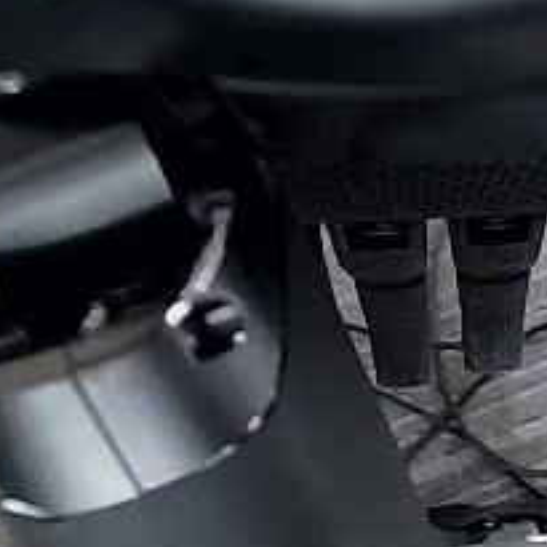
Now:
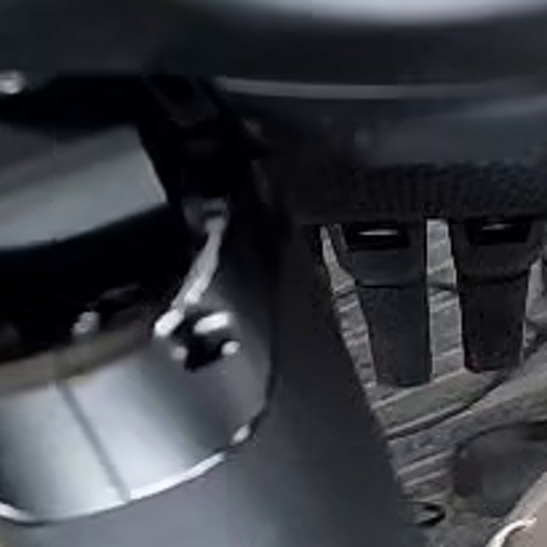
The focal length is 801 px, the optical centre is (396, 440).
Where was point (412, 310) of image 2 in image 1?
on the gripper
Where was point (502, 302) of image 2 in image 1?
on the gripper
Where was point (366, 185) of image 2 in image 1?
on the gripper
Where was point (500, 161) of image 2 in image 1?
on the gripper
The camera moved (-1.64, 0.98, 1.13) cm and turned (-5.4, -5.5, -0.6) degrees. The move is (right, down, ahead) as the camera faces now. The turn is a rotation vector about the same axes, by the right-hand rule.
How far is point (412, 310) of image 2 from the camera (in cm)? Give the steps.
Match in image 1: it moves with the camera, so can't triangulate
Depth ≈ 14.7 cm
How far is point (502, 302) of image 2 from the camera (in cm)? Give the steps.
Match in image 1: it moves with the camera, so can't triangulate
Depth ≈ 15.7 cm
